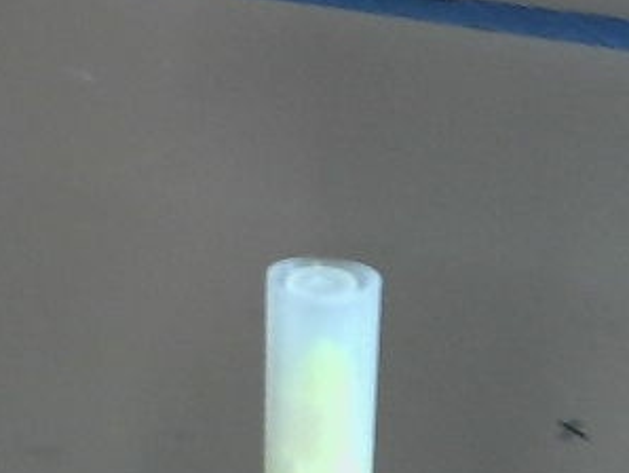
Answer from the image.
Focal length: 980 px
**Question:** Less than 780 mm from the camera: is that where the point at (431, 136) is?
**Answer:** Yes.

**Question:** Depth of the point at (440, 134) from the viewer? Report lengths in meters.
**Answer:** 0.321 m.

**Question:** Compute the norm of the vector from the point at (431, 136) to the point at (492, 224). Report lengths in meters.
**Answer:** 0.034 m.

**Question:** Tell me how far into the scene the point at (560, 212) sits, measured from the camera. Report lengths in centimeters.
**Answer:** 31.7 cm.

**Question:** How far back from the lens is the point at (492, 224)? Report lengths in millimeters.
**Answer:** 320 mm.

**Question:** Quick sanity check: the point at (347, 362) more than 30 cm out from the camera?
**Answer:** No.

